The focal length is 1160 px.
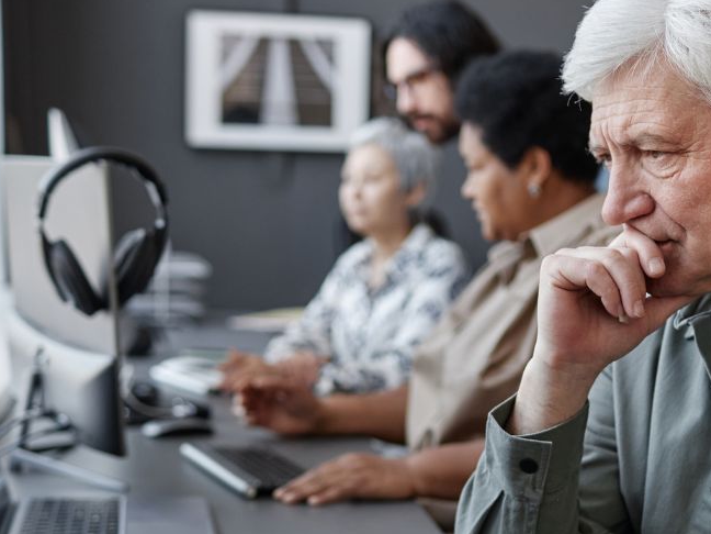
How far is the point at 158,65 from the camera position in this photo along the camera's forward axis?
4.82 metres

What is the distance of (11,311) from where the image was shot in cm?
212

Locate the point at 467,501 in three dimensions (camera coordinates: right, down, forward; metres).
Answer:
(0.13, 0.27, 1.33)

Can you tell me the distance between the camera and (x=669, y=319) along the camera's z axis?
1.27 m

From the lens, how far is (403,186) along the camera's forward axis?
9.74 ft

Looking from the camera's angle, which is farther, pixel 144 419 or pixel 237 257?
pixel 237 257

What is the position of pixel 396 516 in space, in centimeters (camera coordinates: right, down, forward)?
(6, 36, 166)

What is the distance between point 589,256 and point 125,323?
6.80ft

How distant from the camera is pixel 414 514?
1673 mm

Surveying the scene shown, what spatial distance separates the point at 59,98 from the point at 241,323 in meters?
1.42

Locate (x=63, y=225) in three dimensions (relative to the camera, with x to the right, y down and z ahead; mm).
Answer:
(-477, -67, 1962)

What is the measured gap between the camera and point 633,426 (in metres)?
1.32

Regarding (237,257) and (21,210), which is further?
(237,257)

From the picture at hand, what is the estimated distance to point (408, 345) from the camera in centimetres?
252

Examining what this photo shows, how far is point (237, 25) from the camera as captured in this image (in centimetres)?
478

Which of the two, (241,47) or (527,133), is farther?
(241,47)

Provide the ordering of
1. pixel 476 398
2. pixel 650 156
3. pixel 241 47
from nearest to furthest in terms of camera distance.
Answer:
1. pixel 650 156
2. pixel 476 398
3. pixel 241 47

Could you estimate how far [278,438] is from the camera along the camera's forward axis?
2196 millimetres

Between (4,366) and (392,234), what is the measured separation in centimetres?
97

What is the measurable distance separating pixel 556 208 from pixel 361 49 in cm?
275

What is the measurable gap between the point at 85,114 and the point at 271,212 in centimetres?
83

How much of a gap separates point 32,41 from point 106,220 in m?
3.11

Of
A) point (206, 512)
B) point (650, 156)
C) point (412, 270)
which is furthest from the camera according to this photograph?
point (412, 270)
